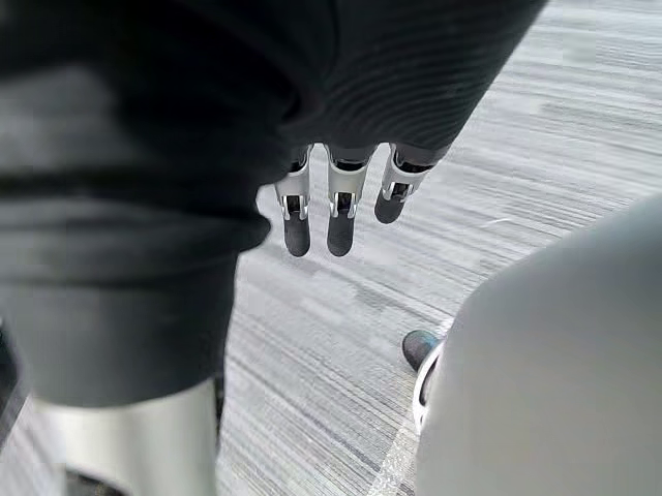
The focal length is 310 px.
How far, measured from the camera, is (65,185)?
0.132ft

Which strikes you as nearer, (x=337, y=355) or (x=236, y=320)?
(x=337, y=355)

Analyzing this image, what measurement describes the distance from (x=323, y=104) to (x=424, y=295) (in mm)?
515

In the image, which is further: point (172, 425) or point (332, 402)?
point (332, 402)

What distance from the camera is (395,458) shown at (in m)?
0.490

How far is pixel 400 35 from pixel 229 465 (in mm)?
735

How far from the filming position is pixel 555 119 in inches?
21.51

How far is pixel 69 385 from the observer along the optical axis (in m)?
0.045

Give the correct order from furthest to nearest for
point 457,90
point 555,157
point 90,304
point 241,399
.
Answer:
1. point 241,399
2. point 555,157
3. point 457,90
4. point 90,304

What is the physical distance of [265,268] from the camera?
27.26 inches

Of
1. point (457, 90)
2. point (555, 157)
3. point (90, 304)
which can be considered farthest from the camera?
point (555, 157)

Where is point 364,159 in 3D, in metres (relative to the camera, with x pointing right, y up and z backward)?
(0.016, 0.038, -0.118)

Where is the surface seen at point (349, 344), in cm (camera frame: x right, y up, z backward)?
(4.9, -15.4, -56.9)

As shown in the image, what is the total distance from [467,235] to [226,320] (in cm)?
55.4

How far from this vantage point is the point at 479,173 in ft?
1.854

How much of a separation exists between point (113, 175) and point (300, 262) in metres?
0.616

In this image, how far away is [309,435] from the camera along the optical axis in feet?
1.822

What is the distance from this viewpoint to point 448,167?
0.588 metres

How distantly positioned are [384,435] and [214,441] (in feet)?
1.717

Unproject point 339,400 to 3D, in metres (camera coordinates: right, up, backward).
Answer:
(0.031, -0.247, -0.549)

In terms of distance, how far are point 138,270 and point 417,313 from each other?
0.533m

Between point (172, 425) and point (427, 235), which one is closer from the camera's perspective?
point (172, 425)

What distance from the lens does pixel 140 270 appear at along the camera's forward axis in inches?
1.80
